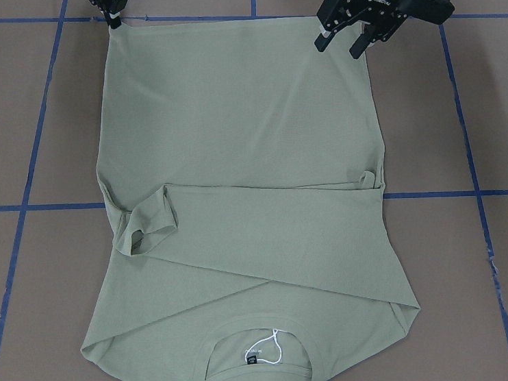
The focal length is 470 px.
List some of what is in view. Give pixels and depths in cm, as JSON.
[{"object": "olive green long-sleeve shirt", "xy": [241, 180], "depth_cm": 84.3}]
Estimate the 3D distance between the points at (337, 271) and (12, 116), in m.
0.658
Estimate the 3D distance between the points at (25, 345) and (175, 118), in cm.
43.4
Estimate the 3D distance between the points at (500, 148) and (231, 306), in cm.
57.2
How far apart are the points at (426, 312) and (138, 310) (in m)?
0.462
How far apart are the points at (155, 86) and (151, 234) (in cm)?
29.0
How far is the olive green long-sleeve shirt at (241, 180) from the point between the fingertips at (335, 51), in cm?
28.2
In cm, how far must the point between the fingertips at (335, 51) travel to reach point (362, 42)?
4.5
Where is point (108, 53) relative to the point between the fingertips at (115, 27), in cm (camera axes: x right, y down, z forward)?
-1.2, 5.4, -0.4
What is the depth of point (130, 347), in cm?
72.7
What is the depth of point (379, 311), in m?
0.759
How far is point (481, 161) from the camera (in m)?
0.887
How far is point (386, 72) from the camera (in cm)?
96.3
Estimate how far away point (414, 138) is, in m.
0.897
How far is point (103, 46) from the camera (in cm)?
94.9
